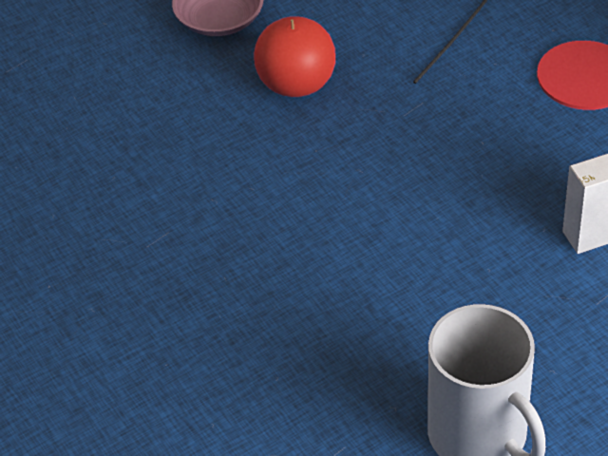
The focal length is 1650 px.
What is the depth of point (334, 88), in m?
1.58
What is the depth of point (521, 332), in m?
1.25
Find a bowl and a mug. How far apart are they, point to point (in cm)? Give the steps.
Bowl: at (217, 15), depth ≈ 165.2 cm
Mug: at (482, 408), depth ≈ 122.5 cm
Offset across the image ≈ 41.0 cm
Depth offset = 165.2 - 122.5 = 42.7 cm
Straight-line distance = sqrt(offset across the image^2 + depth offset^2) = sqrt(41.0^2 + 42.7^2) = 59.2 cm
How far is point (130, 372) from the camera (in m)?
1.37
